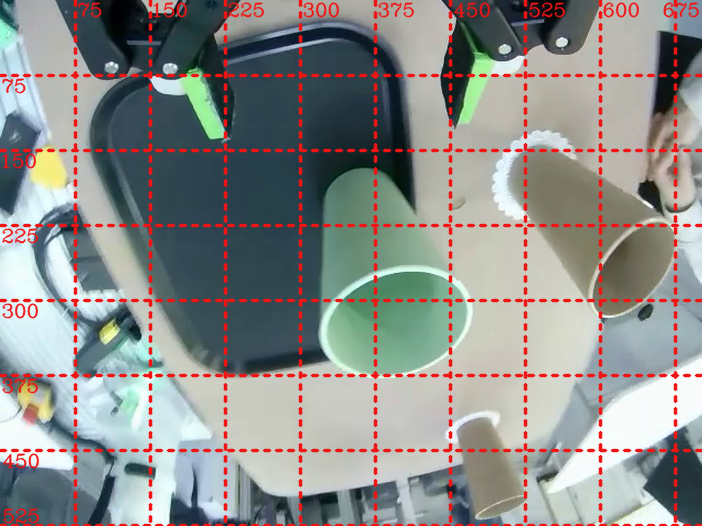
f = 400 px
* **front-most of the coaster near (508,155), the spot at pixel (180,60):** The spot at pixel (180,60)
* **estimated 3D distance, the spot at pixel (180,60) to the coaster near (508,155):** 0.32 m
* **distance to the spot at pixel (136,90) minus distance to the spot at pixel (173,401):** -0.42 m
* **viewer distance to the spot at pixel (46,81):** 0.24 m
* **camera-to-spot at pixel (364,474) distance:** 0.66 m
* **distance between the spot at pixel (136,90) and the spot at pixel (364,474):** 0.69 m
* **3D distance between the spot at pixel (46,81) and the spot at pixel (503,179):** 0.43 m
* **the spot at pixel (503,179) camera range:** 0.35 m
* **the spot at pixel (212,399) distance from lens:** 0.49 m
